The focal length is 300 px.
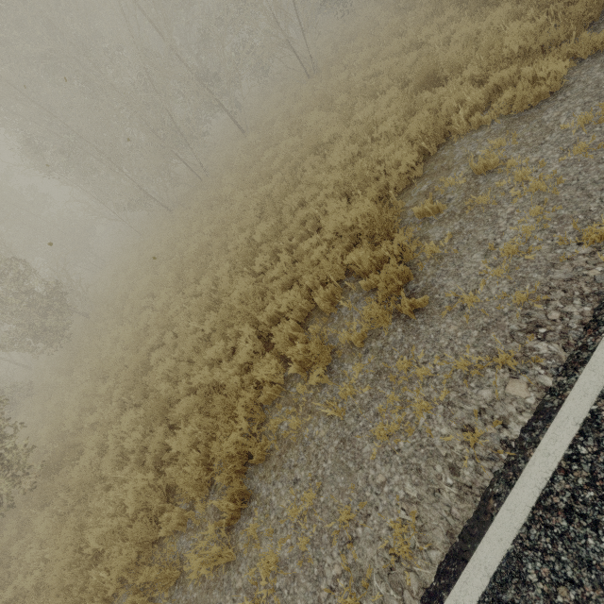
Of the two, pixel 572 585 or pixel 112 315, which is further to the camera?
pixel 112 315

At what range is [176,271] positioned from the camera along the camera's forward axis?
37.2 ft

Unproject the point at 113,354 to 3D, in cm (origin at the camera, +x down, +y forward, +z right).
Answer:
(191, 1102, -687)

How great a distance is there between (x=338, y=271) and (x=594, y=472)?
13.8 ft

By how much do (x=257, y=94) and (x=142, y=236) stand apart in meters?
14.7

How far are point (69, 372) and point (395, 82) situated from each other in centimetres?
1684

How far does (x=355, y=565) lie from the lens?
10.1 feet

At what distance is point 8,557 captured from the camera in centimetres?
745

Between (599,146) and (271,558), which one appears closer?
(271,558)

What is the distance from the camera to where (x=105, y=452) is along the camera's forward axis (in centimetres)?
778

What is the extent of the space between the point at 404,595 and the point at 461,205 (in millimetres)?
5043

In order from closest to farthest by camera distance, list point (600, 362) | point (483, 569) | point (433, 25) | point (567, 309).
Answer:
point (483, 569) < point (600, 362) < point (567, 309) < point (433, 25)

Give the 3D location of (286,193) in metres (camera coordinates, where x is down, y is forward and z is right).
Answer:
(-3.21, 8.98, -0.46)

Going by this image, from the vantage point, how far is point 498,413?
3027 mm

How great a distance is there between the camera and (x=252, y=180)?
1216cm

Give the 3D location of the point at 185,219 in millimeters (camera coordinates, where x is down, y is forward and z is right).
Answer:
(-4219, 15430, -5955)

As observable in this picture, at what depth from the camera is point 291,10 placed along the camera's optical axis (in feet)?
85.7

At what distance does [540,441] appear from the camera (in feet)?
8.66

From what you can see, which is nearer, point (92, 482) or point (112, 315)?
point (92, 482)

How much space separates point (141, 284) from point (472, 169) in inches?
519

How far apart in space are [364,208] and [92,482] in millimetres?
8630

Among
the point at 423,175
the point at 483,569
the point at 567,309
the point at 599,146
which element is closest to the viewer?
the point at 483,569

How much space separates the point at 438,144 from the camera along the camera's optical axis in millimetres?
6469
